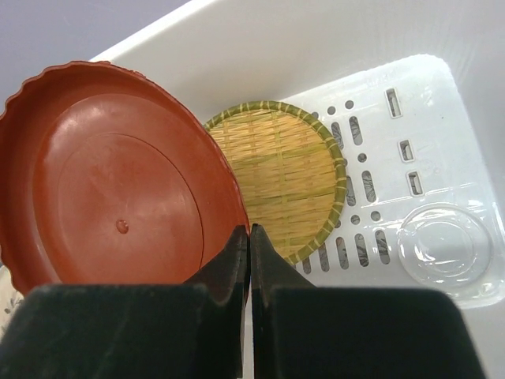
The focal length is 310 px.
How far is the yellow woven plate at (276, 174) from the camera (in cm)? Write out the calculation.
Physical size ≈ 16.2 cm
Edges: (255, 101), (322, 242)
Size in the image = √((322 − 255)² + (242 − 101)²) = 156 px
Distance = focal length × physical size / size in the image = 310 × 16.2 / 156 = 32.2 cm
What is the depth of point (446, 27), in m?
0.239
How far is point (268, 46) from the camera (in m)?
0.268
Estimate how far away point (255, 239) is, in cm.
12.1
